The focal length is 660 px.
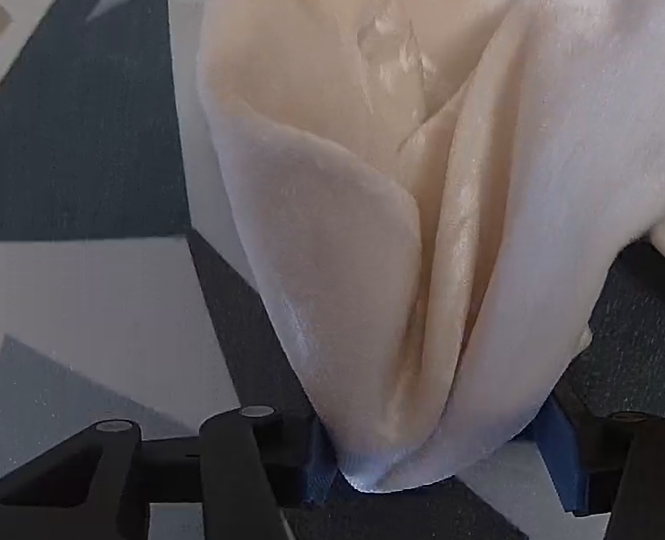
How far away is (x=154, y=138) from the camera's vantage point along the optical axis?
21.7 centimetres

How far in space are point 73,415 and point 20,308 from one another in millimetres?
41

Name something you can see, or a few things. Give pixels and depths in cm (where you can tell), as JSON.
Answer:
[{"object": "geometric-patterned cloth", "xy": [47, 179], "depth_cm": 21.4}, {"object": "cream velvet garment", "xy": [528, 112]}]

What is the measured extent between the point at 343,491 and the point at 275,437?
6.3 centimetres

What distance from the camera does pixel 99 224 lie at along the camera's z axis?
0.203 meters

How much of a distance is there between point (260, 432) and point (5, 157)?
0.174 metres

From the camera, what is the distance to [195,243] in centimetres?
19.7

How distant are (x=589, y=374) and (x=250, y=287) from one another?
9.8 cm

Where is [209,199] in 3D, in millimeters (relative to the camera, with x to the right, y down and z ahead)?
(-39, -22, 203)

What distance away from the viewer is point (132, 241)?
0.652 ft

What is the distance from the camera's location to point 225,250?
19.4 centimetres

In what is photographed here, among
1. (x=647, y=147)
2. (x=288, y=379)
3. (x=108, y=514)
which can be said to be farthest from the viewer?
(x=288, y=379)

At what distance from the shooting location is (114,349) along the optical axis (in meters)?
0.183

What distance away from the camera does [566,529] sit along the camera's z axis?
150 mm

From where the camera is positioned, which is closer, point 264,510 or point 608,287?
point 264,510

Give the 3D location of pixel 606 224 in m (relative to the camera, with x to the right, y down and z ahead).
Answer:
(0.051, -0.008, 0.113)

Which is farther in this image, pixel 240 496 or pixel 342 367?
pixel 342 367

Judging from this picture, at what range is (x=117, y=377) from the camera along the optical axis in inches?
7.05
